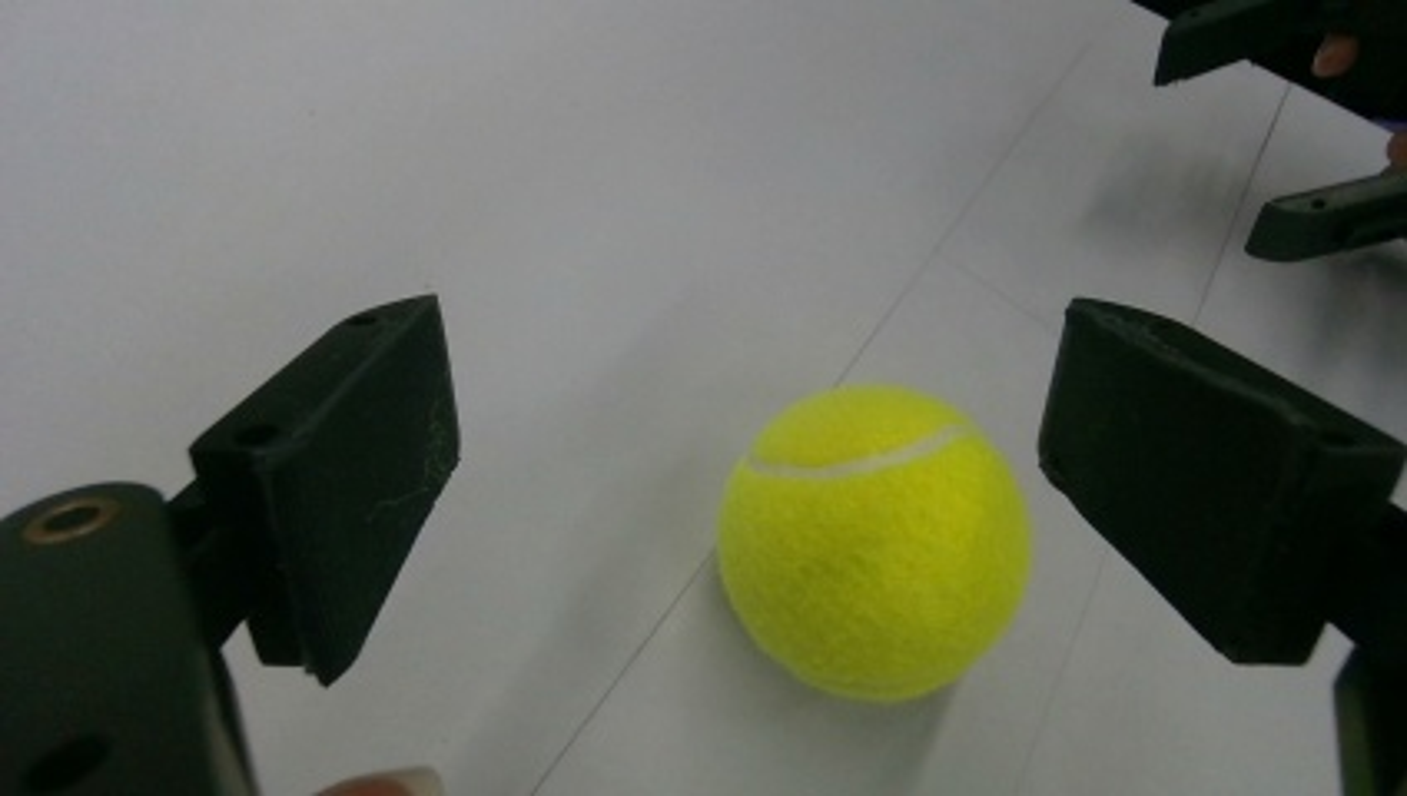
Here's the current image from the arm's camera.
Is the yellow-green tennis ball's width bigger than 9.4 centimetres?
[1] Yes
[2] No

2

